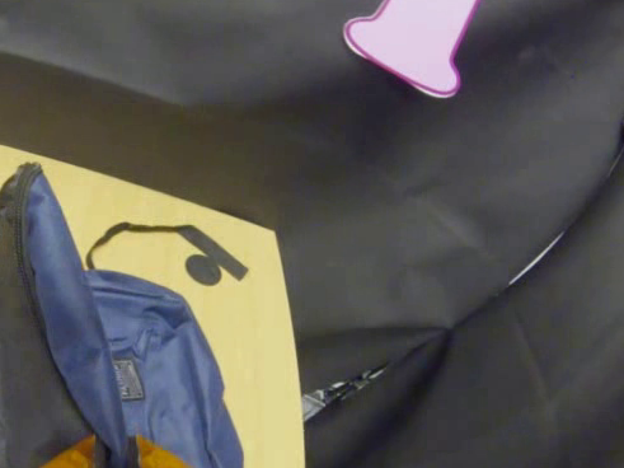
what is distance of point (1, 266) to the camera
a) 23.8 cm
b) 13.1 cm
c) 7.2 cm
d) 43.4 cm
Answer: b) 13.1 cm
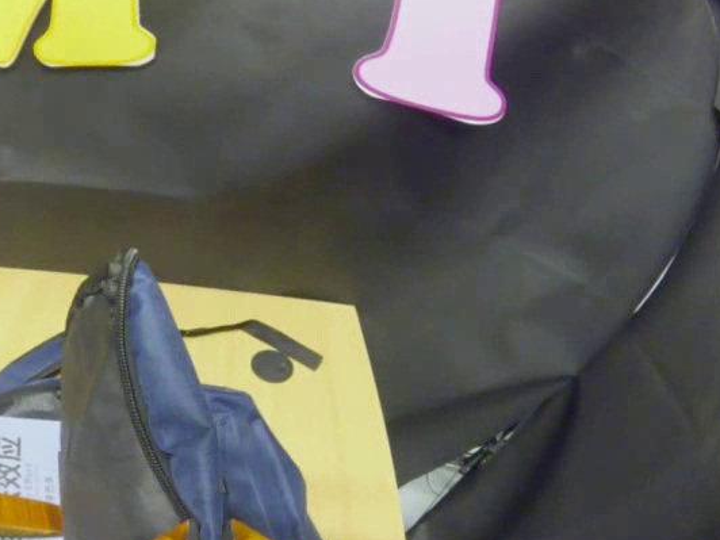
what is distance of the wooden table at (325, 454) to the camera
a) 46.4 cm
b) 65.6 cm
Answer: a) 46.4 cm
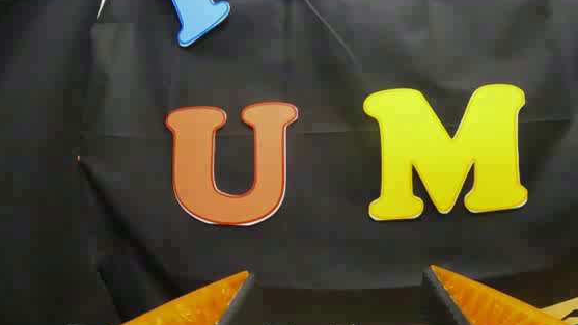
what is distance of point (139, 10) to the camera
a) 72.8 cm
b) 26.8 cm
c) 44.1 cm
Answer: a) 72.8 cm
